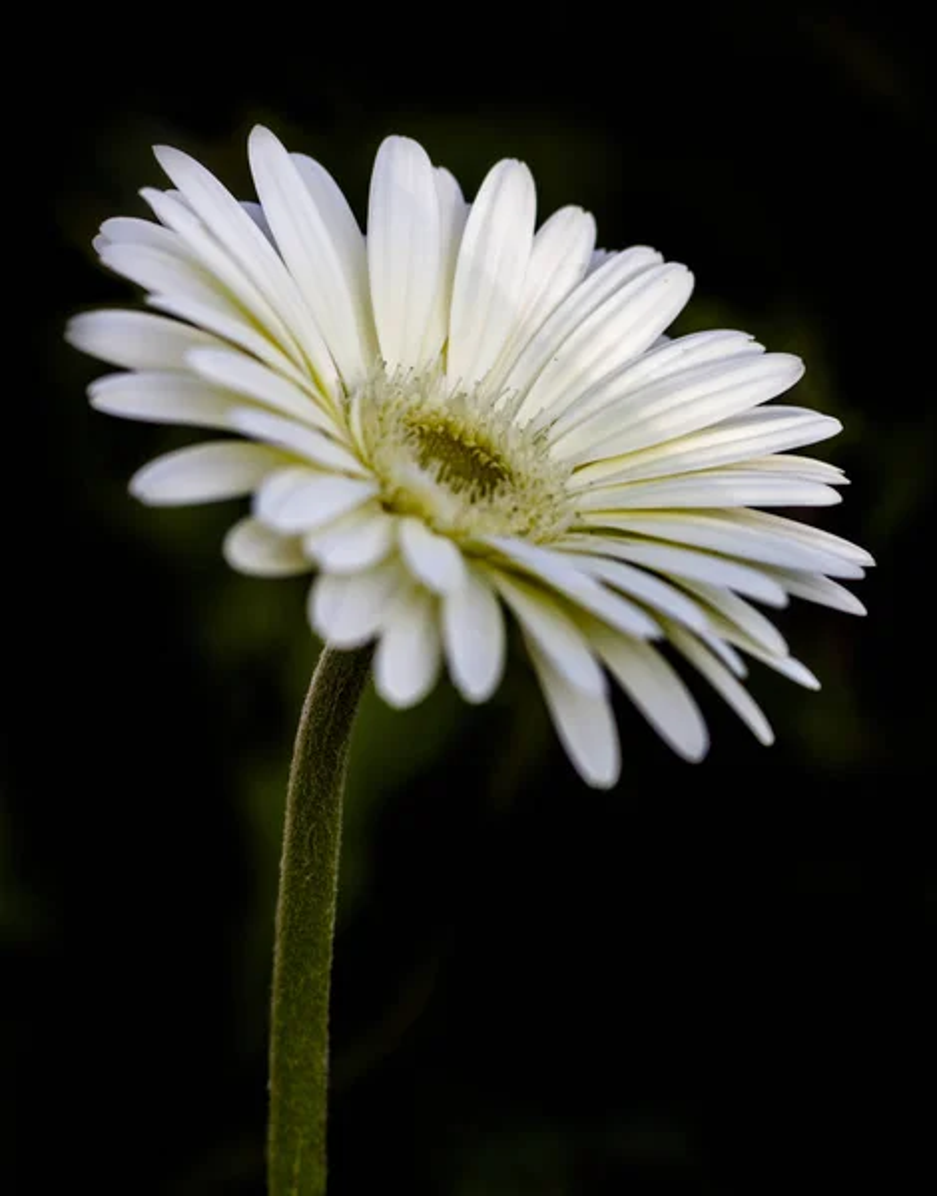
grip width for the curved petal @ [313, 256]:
0.8 cm
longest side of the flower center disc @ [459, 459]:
2.9 cm
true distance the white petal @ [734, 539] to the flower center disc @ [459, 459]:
4.9 cm
